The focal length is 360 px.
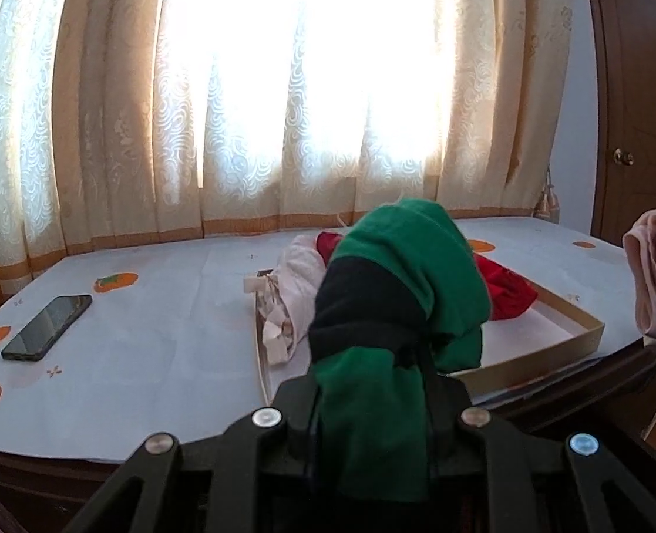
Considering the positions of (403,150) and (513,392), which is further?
(403,150)

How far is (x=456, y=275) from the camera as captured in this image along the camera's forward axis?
0.350 feet

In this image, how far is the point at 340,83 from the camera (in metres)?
0.626

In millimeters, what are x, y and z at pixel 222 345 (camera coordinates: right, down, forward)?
(-98, 72, 317)

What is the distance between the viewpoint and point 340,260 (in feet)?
0.353

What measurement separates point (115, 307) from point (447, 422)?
433mm

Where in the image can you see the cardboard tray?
[571, 339]

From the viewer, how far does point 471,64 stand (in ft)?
2.077

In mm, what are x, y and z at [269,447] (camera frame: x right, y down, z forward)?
(-14, 40, 72)

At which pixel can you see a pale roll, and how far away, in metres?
[289,310], 0.298 metres

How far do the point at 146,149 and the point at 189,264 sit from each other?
252 mm

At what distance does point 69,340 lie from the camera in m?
0.311

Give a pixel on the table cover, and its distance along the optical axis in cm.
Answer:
(160,327), 34.6 cm

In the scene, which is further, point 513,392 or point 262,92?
point 262,92

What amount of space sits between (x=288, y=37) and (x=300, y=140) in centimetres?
20.4

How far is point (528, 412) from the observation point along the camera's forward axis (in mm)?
221

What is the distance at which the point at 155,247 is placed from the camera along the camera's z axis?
0.640 meters

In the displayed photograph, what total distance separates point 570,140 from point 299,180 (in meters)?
0.755

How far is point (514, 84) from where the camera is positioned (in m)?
0.662

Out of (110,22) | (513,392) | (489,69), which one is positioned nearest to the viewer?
(513,392)
